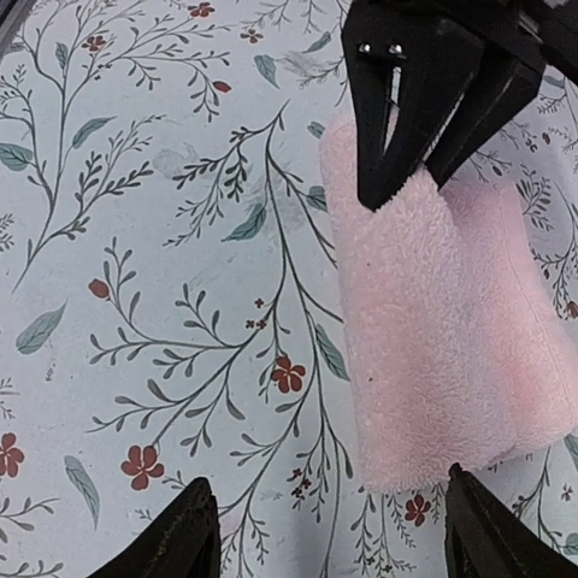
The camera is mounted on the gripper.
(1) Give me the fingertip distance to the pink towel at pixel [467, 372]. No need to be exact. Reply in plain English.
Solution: I'd put it at 7cm.
